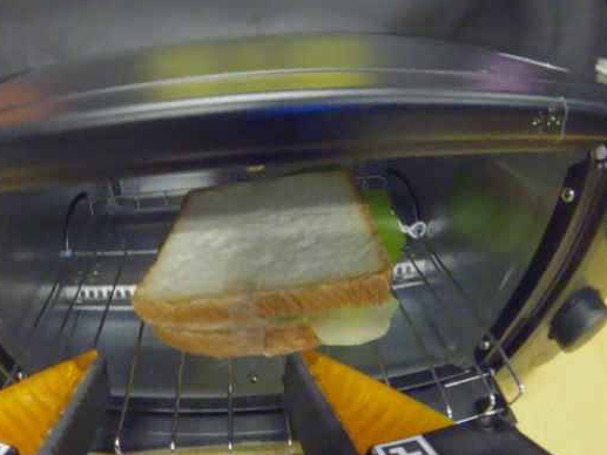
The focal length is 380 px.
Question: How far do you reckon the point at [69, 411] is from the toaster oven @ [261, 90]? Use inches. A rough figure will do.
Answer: approx. 4 inches

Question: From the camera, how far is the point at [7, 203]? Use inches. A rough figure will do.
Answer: approx. 5 inches

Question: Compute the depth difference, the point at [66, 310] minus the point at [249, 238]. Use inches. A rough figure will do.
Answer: approx. 1 inch

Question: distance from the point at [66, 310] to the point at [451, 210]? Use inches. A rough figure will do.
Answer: approx. 9 inches

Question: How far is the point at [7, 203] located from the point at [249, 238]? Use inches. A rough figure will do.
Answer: approx. 5 inches

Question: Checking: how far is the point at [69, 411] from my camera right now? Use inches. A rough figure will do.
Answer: approx. 3 inches

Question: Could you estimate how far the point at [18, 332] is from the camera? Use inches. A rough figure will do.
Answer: approx. 5 inches

